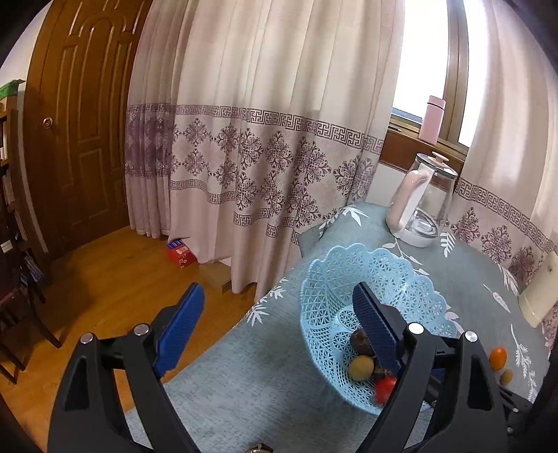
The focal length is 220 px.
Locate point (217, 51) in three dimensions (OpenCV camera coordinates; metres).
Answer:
(-0.262, -0.780, 0.677)

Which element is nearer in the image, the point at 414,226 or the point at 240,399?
the point at 240,399

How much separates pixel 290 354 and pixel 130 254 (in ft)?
4.612

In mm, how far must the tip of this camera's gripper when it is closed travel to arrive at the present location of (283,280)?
157

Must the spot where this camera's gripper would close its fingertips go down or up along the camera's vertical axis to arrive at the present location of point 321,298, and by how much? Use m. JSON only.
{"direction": "down", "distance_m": 0.043}

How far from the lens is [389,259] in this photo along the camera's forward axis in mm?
265

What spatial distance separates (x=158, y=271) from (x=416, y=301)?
128.6 centimetres

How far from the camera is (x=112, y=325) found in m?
0.760

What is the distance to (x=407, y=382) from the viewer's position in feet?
0.140

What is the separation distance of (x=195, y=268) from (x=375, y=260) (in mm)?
1158

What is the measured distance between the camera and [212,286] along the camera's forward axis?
3.658ft

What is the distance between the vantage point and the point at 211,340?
2.777ft

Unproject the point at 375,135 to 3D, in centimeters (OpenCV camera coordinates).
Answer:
(30.1, -28.2, 56.0)

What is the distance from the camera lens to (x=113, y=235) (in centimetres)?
130.1

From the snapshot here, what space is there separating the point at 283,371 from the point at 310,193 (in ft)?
1.976

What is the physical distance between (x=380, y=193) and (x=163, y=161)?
1.151 meters

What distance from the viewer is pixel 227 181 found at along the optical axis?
940 millimetres

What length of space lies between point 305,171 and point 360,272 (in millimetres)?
504

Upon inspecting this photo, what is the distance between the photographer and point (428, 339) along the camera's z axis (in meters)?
0.058

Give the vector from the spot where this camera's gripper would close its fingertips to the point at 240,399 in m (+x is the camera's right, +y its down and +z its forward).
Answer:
(-0.031, 0.116, 0.012)

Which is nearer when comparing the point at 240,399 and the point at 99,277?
the point at 240,399

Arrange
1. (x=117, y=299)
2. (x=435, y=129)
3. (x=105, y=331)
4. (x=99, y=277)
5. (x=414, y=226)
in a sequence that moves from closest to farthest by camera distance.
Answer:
(x=414, y=226), (x=435, y=129), (x=105, y=331), (x=117, y=299), (x=99, y=277)

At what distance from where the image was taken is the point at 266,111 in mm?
643

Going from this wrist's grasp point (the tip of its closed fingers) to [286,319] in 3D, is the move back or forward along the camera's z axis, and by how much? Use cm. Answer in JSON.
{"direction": "forward", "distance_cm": 9.8}

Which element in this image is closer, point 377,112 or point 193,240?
point 377,112

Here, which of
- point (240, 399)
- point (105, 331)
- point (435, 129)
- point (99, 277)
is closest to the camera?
point (240, 399)

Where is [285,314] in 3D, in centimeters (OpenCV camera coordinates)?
(1.0, 10.0, 23.5)
